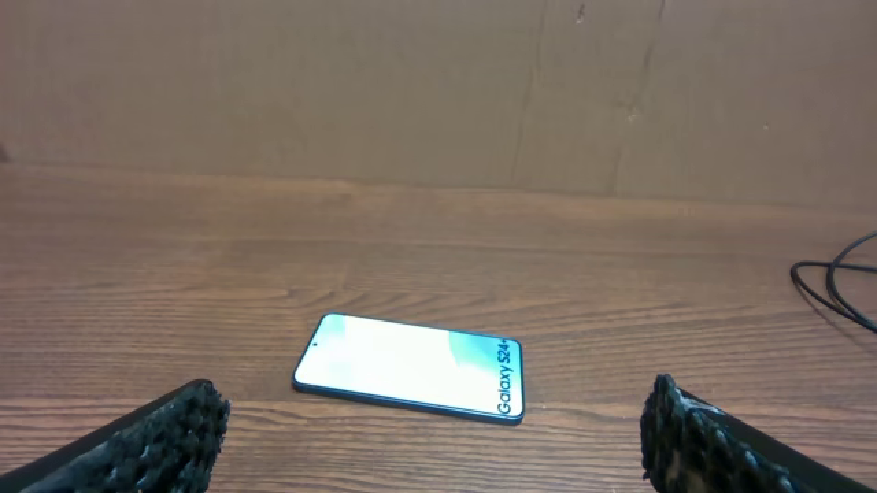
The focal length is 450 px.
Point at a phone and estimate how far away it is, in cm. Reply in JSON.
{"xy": [378, 362], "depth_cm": 31.8}
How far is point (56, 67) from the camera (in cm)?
53.1
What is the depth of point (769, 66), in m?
0.571
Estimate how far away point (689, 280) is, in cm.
46.4
